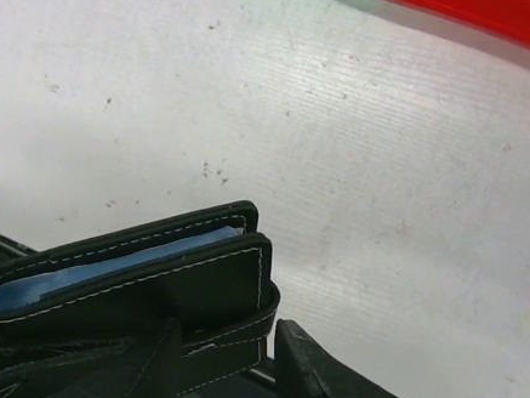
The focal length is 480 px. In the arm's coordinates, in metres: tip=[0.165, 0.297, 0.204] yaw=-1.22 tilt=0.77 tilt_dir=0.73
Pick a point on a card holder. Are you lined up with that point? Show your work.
Card holder: pixel (197, 267)
Spot straight below the gripper: (232, 321)
Offset right in the image: about 0.002 m
Offset up in the image: about 0.023 m
Image right, in the arm's axes = (cos(yaw), sin(yaw)) = (cos(-1.22), sin(-1.22)) = (0.344, -0.939)
Image up, in the arm's axes = (-sin(yaw), cos(yaw)) = (0.939, 0.344)
Move = offset right * image right + offset up * image up = 0.002 * (0.344, -0.939) + 0.023 * (0.939, 0.344) = (0.022, 0.006) m
Goal = tip + move = (0.165, 0.297) + (0.022, 0.006) = (0.187, 0.303) m
Length of the move = sqrt(0.022^2 + 0.006^2) = 0.023 m
Lined up (within 0.02 m)? 0.023 >= 0.02, so no
